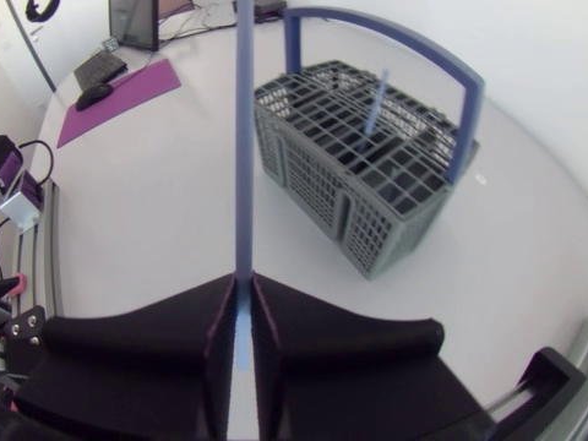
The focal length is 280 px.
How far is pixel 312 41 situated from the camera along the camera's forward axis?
25.75 inches

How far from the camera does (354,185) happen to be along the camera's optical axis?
209mm

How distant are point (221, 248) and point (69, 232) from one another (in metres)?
0.27

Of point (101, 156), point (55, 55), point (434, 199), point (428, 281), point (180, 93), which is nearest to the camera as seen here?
point (434, 199)

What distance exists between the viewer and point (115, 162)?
0.42 m

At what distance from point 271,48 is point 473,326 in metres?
0.73

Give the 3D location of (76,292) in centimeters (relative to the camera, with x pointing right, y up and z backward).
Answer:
(-28.3, -10.2, -27.9)

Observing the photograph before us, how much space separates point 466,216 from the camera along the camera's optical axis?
32.6 cm

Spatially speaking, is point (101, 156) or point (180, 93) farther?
point (180, 93)

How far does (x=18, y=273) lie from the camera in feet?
0.78

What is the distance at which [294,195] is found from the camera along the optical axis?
0.34 m

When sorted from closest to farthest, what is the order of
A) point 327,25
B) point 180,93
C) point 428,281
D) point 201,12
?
1. point 428,281
2. point 180,93
3. point 327,25
4. point 201,12

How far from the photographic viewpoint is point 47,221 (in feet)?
1.01

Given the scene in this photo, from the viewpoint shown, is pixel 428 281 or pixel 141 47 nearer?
pixel 428 281

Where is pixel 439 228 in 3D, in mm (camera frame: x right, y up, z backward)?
(184, -12, -318)

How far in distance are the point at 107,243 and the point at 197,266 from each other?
0.15 m

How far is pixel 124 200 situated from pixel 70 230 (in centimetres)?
11.0

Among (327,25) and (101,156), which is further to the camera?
(327,25)

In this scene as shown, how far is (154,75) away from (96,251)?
1.758ft

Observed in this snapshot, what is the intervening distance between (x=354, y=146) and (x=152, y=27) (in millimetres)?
836

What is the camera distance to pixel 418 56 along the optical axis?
596 mm

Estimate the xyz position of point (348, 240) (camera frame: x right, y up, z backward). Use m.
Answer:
(0.055, -0.020, -0.278)

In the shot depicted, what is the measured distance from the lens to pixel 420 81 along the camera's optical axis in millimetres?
517
